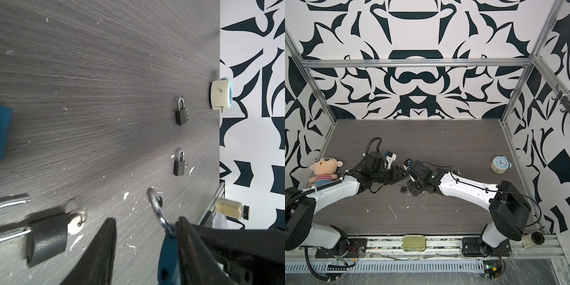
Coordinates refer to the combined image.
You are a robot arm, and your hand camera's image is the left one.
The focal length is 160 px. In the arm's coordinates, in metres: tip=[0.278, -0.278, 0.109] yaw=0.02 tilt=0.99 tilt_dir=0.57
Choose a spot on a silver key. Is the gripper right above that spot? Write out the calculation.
Silver key: pixel (75, 223)
Going straight down, the gripper lands at: (62, 192)
Offset right in the picture: about 0.009 m
Offset up in the picture: about -0.029 m
Picture right, in the arm's axes = (cos(yaw), sin(yaw)) = (cos(0.02), sin(0.02)) = (1.000, 0.020)
Picture up, in the arm's axes = (-sin(yaw), cos(yaw)) = (-0.020, 1.000)
Move = offset right * picture right + offset up * picture up = 0.009 * (1.000, 0.020) + (-0.029) * (-0.020, 1.000) = (0.010, -0.029) m
New position = tip + move = (0.278, -0.278) + (0.010, -0.029) = (0.288, -0.307) m
Length of the move = sqrt(0.010^2 + (-0.029)^2) = 0.031 m
Lined up (within 0.02 m)? 0.031 >= 0.02, so no
